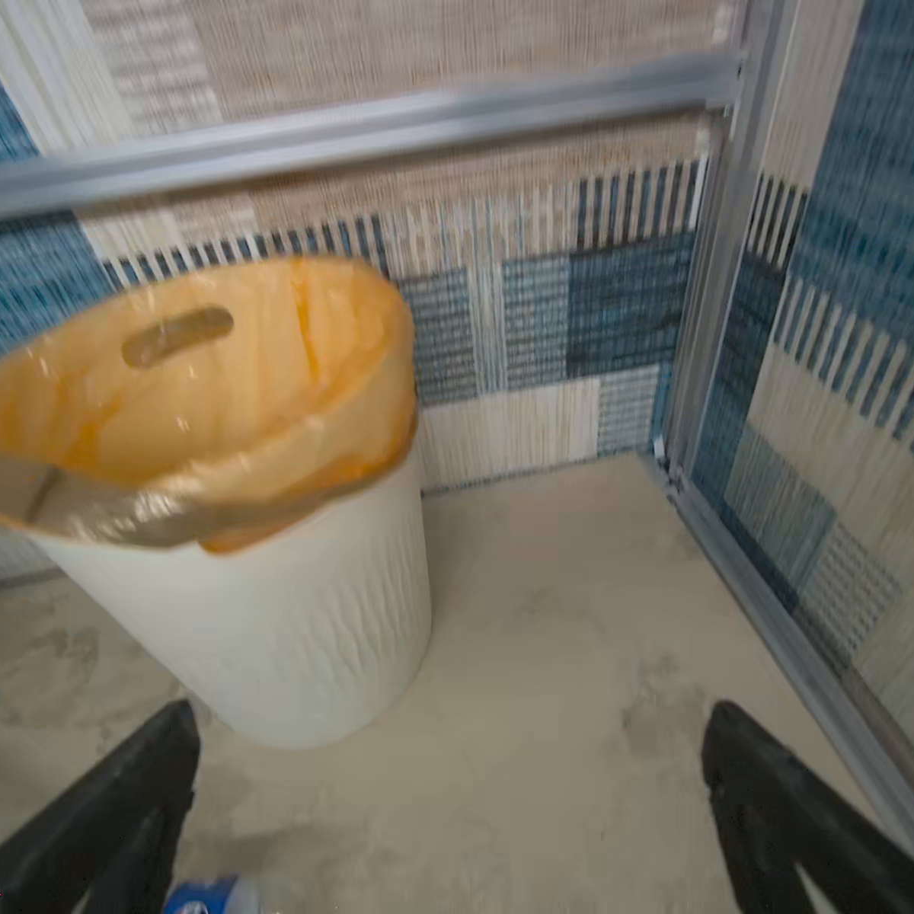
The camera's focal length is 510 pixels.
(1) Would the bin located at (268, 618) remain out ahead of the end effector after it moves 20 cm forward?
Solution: Nope
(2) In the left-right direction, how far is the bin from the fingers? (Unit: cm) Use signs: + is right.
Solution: -11.1
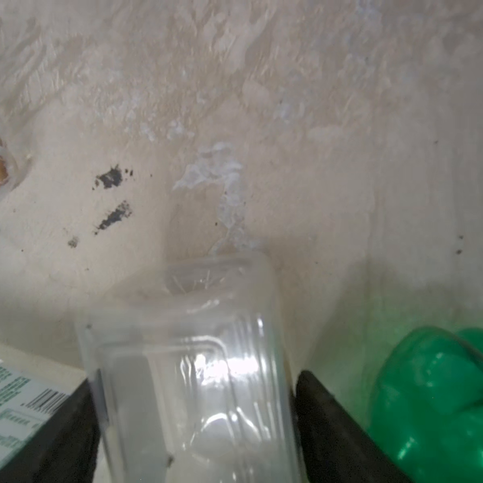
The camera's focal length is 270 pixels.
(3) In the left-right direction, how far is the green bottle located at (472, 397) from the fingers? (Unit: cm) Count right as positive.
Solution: 6.9
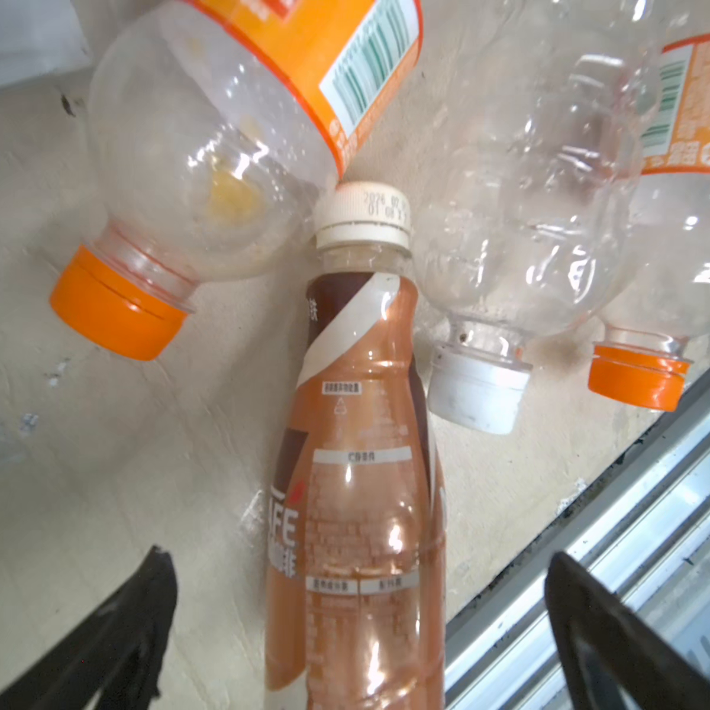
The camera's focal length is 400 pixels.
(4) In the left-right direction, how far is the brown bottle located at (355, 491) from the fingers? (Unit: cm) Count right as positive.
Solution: -0.3
